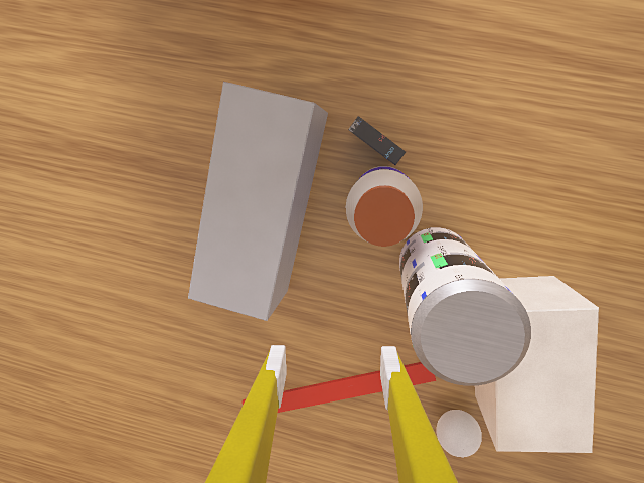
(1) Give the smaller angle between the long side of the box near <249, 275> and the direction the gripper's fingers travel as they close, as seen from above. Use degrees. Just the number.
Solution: 76
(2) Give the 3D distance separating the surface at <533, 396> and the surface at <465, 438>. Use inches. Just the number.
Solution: 2.9
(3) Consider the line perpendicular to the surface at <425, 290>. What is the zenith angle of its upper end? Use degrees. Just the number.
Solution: 90
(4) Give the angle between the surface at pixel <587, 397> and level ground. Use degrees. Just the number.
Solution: 0
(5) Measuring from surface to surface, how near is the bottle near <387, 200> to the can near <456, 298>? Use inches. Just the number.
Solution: 0.6
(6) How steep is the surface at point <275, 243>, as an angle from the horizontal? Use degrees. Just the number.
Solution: 0
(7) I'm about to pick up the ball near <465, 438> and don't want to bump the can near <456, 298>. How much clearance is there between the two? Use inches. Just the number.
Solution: 3.8
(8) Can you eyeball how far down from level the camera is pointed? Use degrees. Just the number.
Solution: 75
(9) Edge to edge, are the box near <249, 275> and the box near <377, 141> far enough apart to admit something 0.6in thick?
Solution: Yes
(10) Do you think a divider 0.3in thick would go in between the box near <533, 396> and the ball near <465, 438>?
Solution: Yes
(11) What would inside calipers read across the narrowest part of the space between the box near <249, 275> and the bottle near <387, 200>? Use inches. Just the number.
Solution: 1.3
